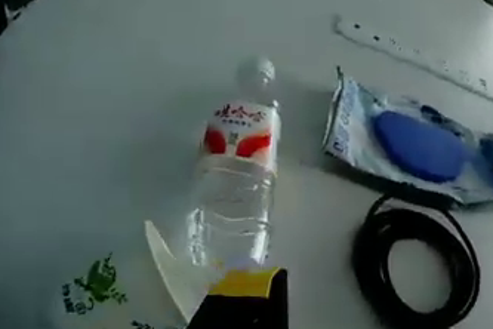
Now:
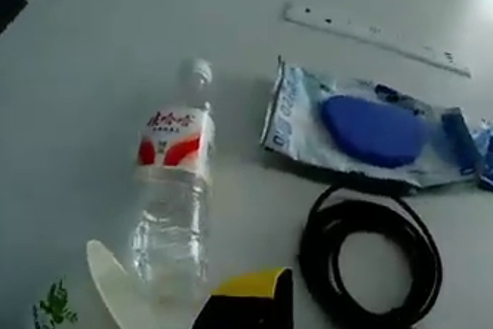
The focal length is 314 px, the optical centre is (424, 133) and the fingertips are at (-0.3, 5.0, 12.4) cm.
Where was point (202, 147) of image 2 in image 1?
[272, 143]
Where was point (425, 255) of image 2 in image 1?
[465, 265]
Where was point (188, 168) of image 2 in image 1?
[259, 161]
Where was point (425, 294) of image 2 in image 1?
[464, 300]
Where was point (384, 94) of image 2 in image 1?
[429, 114]
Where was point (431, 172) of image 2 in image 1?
[472, 190]
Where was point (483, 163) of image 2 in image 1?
out of view
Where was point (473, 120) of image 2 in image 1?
out of view
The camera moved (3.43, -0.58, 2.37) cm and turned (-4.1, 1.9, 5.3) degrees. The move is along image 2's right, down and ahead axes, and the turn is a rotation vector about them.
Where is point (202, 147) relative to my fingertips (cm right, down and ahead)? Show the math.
Same point in image 1: (272, 143)
Lens distortion: too large to triangulate
Depth by eye: about 15.6 cm
Right of the camera: about -13.5 cm
Down from the camera: about 0.9 cm
Offset = (right, down, depth) - fingertips = (-13.5, 0.9, 15.6) - (-0.3, 5.0, 12.4) = (-13.2, -4.1, 3.2) cm
Is that point where the fingertips would close? no
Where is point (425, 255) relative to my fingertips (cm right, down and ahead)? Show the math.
Same point in image 1: (465, 265)
Lens distortion: too large to triangulate
Depth by eye: about 22.6 cm
Right of the camera: about 0.1 cm
Down from the camera: about 9.3 cm
Offset = (right, down, depth) - fingertips = (0.1, 9.3, 22.6) - (-0.3, 5.0, 12.4) = (0.4, 4.3, 10.2) cm
Is that point where the fingertips would close? no
